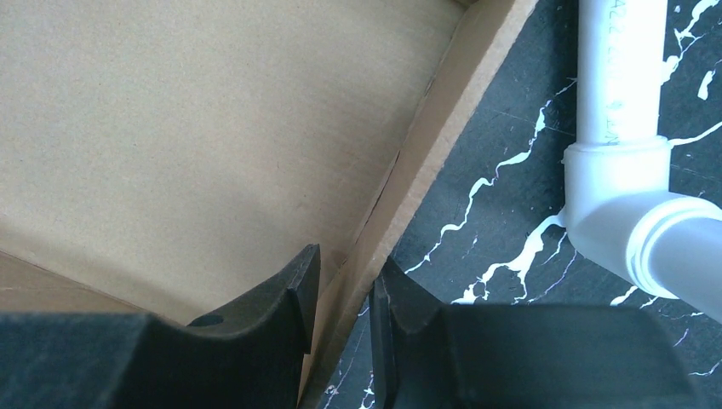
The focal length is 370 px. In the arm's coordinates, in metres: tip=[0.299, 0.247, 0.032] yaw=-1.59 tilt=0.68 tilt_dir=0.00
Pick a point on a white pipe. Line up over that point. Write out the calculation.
White pipe: at (630, 219)
Going straight down, the gripper lands at: (342, 251)
Error right in the picture ~ 0.095 m
Error up in the picture ~ 0.019 m
Picture right, in the arm's axes = (cos(yaw), sin(yaw)) = (cos(-1.59), sin(-1.59)) = (-0.019, -1.000)
Picture up, in the arm's axes = (-sin(yaw), cos(yaw)) = (1.000, -0.019)
Move = error right * picture right + error up * picture up = 0.095 * (-0.019, -1.000) + 0.019 * (1.000, -0.019) = (0.017, -0.095) m
Goal = tip + move = (0.299, 0.247) + (0.017, -0.095) = (0.316, 0.152) m
Length of the move = sqrt(0.017**2 + (-0.095)**2) = 0.097 m
Lined up already (within 0.02 m)? 0.097 >= 0.02, so no
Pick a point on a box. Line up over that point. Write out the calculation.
Box: at (229, 131)
Going straight down, the gripper lands at: (342, 251)
Error right in the picture ~ -0.047 m
Error up in the picture ~ 0.048 m
Picture right, in the arm's axes = (cos(yaw), sin(yaw)) = (cos(-1.59), sin(-1.59)) = (-0.019, -1.000)
Picture up, in the arm's axes = (-sin(yaw), cos(yaw)) = (1.000, -0.019)
Move = error right * picture right + error up * picture up = -0.047 * (-0.019, -1.000) + 0.048 * (1.000, -0.019) = (0.049, 0.046) m
Goal = tip + move = (0.299, 0.247) + (0.049, 0.046) = (0.348, 0.293) m
Length of the move = sqrt(0.049**2 + 0.046**2) = 0.067 m
Lined up already (within 0.02 m)? 0.067 >= 0.02, so no
